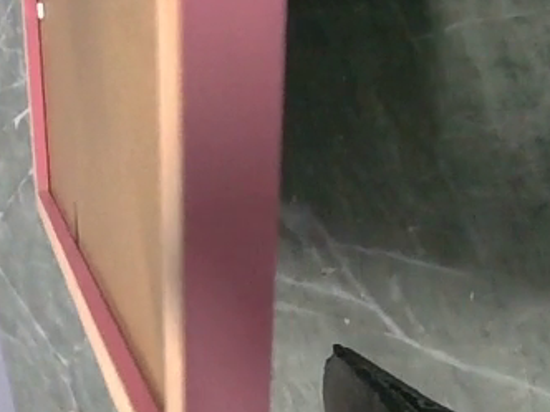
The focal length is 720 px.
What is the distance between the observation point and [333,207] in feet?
0.897

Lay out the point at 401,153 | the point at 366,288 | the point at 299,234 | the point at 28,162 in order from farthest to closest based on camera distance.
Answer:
the point at 28,162 → the point at 299,234 → the point at 366,288 → the point at 401,153

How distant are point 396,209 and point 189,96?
0.138m

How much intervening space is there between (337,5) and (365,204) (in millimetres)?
69

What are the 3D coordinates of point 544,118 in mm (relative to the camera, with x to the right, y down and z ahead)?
(71, -23, 207)

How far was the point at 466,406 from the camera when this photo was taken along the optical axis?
0.789 feet

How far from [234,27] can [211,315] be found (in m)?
0.054

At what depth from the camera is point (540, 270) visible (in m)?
0.214

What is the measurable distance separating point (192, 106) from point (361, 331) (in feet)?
0.540

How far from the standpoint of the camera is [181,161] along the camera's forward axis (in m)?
0.130

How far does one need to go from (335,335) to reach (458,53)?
11.6cm

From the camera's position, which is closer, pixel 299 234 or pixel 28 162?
pixel 299 234

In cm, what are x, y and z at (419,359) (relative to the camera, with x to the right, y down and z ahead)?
(4.9, 5.3, 25.2)

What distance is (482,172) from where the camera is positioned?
22.3 centimetres

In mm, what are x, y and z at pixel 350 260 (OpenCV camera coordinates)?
(27, 21, 270)

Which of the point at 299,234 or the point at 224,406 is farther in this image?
the point at 299,234

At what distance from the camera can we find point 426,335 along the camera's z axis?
0.249 meters

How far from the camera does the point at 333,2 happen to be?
25.7cm

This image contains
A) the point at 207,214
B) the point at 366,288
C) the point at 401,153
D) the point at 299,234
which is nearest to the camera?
the point at 207,214

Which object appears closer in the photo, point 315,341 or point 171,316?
point 171,316

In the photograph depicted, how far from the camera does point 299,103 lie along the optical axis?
27.8cm

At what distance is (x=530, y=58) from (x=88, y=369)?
36.8 centimetres

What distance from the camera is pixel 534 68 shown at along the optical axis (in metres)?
0.207
